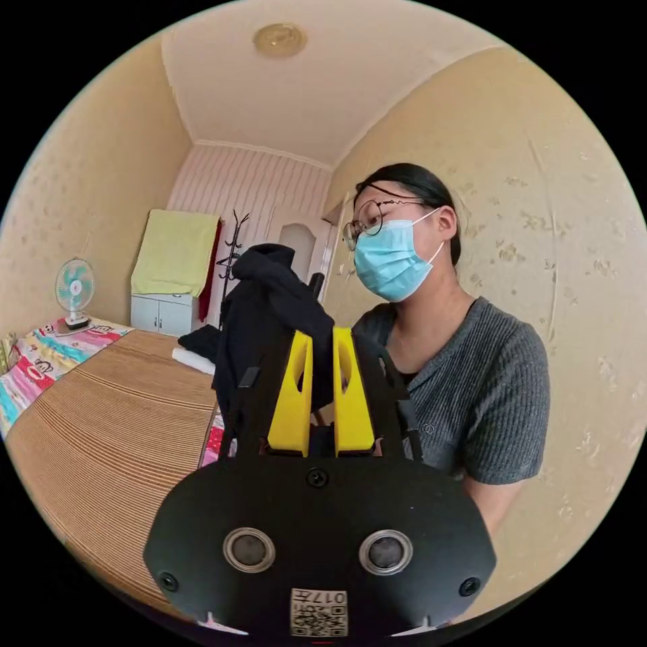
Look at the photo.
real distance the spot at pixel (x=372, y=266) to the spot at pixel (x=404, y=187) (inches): 6.0
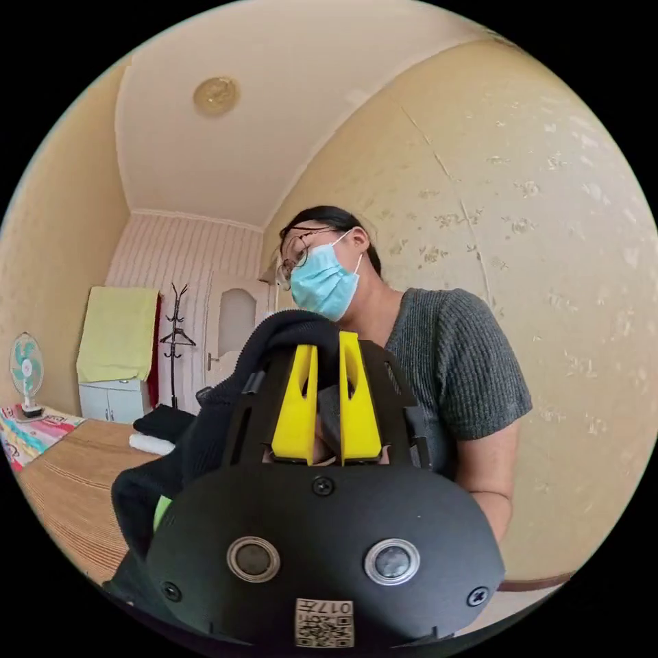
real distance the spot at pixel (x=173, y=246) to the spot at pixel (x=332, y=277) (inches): 115.0
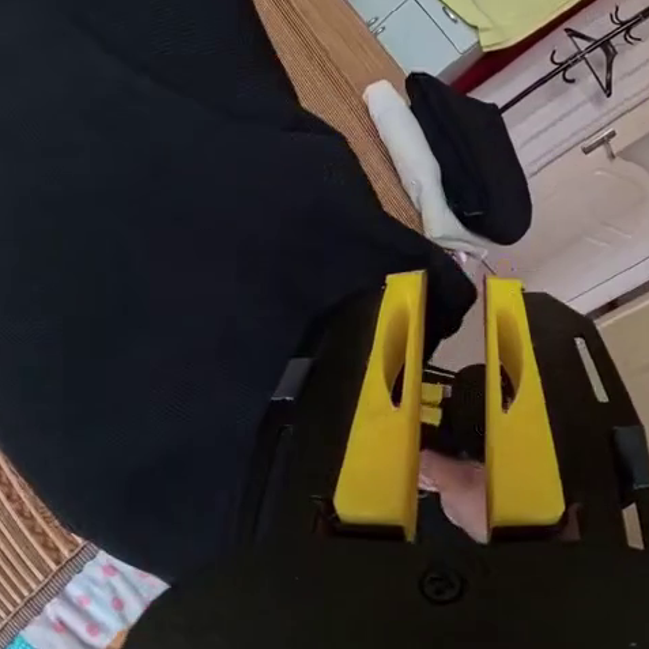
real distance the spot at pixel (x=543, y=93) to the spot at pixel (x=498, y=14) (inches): 21.4
